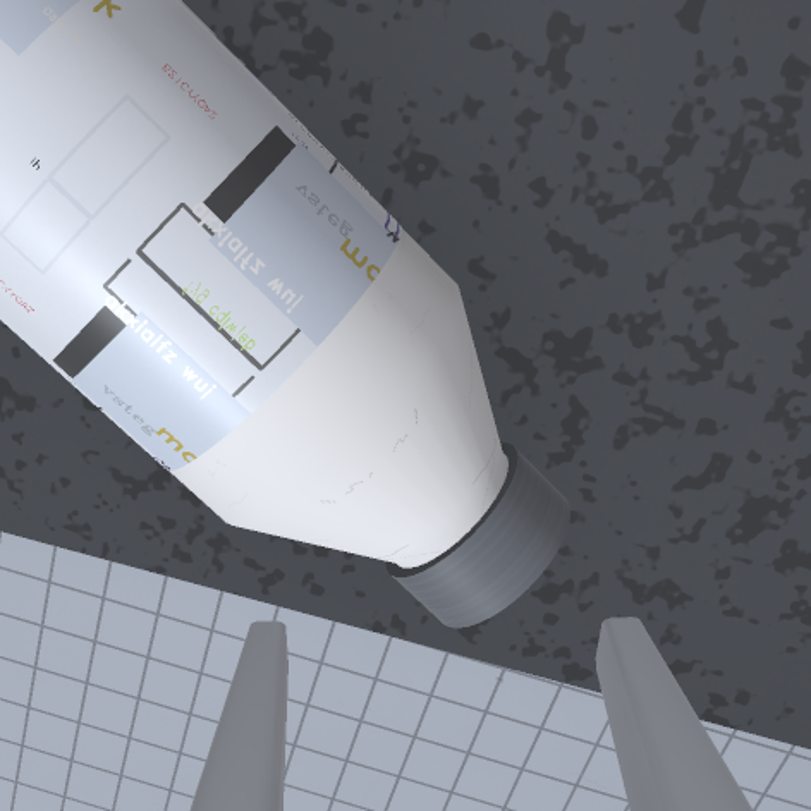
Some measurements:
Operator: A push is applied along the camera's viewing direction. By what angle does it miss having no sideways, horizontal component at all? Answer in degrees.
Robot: Around 25°
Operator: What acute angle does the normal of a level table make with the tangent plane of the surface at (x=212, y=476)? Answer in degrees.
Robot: Around 60°
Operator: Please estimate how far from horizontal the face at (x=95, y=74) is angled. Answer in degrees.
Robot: Around 41°
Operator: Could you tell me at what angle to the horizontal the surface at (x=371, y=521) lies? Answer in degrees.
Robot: Around 29°
